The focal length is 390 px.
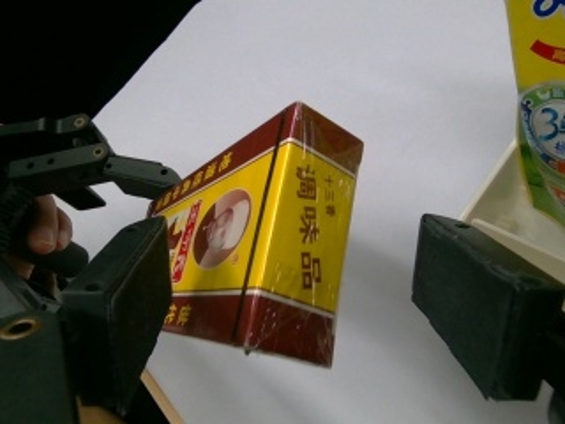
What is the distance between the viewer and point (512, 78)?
0.944 ft

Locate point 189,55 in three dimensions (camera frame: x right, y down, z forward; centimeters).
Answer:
(-13.0, -21.8, 52.8)

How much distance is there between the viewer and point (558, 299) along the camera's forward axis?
0.216 feet

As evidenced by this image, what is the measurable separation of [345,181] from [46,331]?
0.075 m

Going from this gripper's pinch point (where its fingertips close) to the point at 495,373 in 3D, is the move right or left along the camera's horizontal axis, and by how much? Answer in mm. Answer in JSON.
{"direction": "right", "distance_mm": 36}

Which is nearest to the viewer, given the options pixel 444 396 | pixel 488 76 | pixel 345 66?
pixel 444 396

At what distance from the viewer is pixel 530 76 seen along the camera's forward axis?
6.09 inches

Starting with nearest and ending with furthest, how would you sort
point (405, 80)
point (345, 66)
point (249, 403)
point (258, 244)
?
point (258, 244) < point (249, 403) < point (405, 80) < point (345, 66)

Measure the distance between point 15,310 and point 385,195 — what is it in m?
0.233

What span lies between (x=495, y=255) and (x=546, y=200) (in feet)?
0.551

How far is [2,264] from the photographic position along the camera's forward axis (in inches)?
6.46

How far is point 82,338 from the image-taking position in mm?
63

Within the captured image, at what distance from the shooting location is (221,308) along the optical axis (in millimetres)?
92

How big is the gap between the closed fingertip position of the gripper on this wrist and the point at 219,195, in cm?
2.5

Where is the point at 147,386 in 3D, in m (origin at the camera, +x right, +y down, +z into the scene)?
(-0.106, 0.137, 0.295)

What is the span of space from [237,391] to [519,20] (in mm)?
250

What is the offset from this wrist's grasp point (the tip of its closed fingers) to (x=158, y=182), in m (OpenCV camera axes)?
(-0.058, -0.020, 0.055)

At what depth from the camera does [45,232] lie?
0.200m

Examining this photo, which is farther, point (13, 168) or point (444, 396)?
point (444, 396)

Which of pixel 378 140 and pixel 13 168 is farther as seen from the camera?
pixel 378 140

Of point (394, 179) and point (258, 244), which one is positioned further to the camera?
point (394, 179)

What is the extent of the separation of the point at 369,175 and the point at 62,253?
0.223 meters

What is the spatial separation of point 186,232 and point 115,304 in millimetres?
67

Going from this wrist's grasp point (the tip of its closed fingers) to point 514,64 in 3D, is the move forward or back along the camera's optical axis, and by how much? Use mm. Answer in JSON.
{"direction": "forward", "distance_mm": 45}

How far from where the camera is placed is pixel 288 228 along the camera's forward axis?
0.295 ft

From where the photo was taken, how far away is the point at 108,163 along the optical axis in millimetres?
174

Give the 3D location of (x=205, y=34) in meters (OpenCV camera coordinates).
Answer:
(-0.110, -0.253, 0.540)
